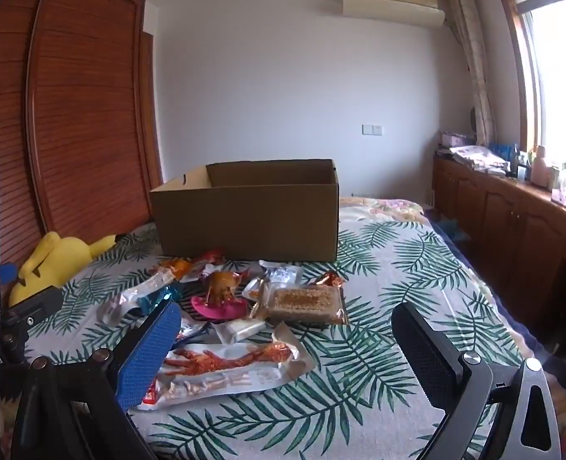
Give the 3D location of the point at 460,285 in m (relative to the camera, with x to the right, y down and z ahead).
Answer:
(0.248, 0.078, 0.289)

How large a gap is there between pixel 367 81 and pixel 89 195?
205.8 centimetres

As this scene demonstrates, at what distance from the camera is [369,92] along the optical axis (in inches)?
70.55

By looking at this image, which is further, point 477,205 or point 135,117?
point 477,205

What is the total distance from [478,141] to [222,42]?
7.401 ft

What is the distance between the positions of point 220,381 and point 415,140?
89.26 inches

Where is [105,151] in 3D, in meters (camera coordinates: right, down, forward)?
(-0.808, -0.354, 0.916)

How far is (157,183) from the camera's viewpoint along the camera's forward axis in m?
2.164

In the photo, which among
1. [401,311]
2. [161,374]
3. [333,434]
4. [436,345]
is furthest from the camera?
[161,374]

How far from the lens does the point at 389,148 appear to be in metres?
1.958

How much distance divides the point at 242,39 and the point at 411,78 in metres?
1.468

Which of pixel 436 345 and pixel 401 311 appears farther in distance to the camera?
pixel 401 311

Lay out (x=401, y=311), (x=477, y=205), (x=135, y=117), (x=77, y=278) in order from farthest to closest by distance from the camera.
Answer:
(x=477, y=205), (x=135, y=117), (x=77, y=278), (x=401, y=311)

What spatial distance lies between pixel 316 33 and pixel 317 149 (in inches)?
40.36

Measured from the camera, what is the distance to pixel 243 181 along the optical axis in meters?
0.587

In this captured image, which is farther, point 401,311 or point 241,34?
point 241,34

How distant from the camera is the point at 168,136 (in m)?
2.104

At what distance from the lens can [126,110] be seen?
3.335ft

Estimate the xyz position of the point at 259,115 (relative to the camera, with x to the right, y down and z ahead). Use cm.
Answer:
(-20.0, -94.9, 197.3)

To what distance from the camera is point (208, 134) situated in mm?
2074

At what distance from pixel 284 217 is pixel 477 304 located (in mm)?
296

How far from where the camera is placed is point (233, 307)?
0.279 meters

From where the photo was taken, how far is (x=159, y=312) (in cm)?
8.9
